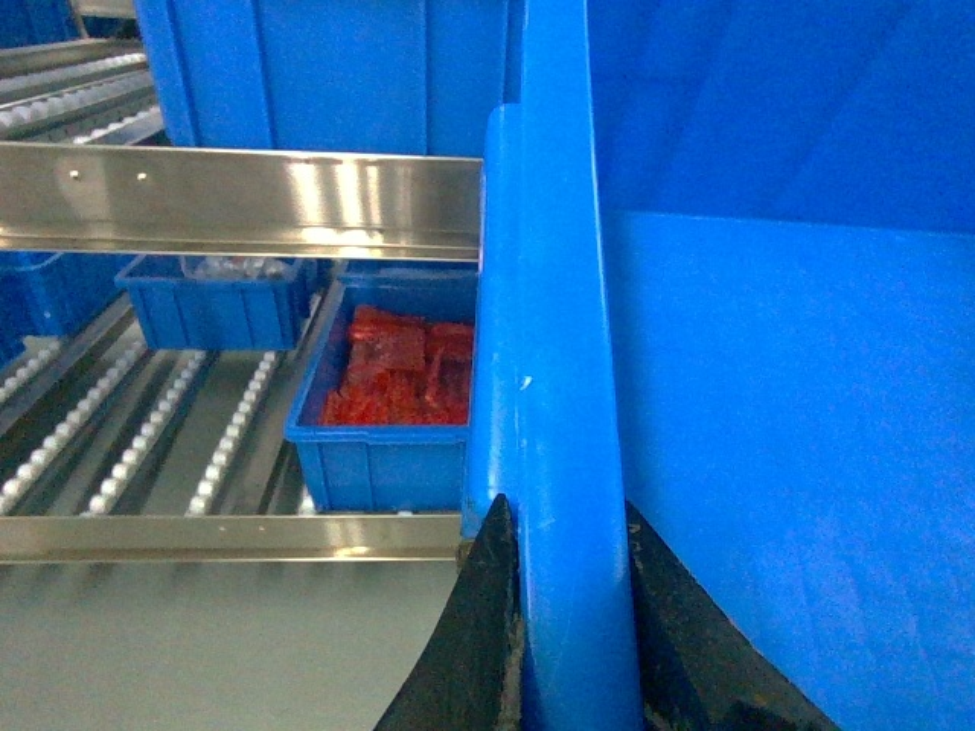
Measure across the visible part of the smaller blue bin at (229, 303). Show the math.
True size ≈ 30.0 cm
Endpoints: (132, 301), (307, 305)
Size in the image = √((307 − 132)² + (305 − 301)²) = 175 px
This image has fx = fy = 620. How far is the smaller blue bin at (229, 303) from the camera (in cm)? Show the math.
Distance = focal length × true size / size in the image = 620 × 30.0 / 175 = 106.3 cm
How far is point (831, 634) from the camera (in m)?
0.23
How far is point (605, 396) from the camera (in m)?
0.09
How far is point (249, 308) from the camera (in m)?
1.11
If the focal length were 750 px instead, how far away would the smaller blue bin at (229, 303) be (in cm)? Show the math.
Distance = focal length × true size / size in the image = 750 × 30.0 / 175 = 128.6 cm
